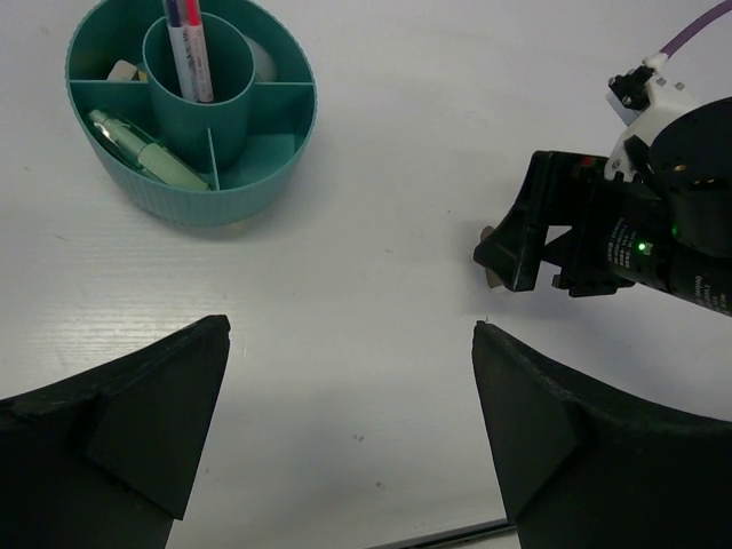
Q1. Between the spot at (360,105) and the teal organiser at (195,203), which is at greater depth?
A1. the spot at (360,105)

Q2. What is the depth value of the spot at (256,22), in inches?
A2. 12.5 in

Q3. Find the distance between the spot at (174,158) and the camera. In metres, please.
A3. 0.296 m

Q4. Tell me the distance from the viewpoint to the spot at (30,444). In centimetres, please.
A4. 6.3 cm

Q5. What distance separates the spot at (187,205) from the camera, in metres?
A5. 0.299 m

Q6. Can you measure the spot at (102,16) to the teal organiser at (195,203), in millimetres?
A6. 122 mm

